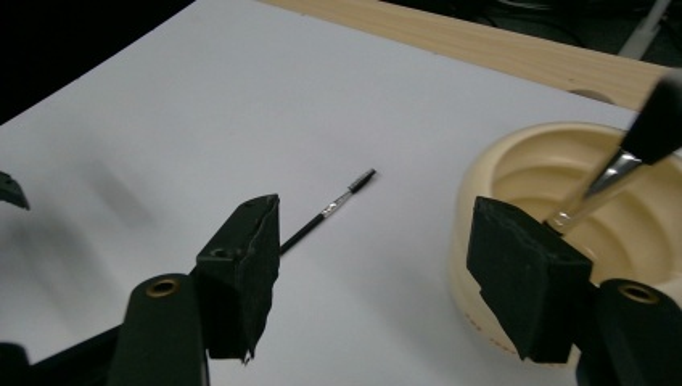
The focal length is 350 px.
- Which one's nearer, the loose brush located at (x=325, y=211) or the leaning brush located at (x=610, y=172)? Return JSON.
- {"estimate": "leaning brush"}
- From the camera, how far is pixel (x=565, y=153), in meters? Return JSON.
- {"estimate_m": 0.178}
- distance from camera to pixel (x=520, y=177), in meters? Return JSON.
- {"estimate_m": 0.191}
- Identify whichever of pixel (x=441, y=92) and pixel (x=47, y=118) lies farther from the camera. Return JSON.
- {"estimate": "pixel (x=47, y=118)"}
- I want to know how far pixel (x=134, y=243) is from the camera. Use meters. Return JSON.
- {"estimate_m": 0.302}
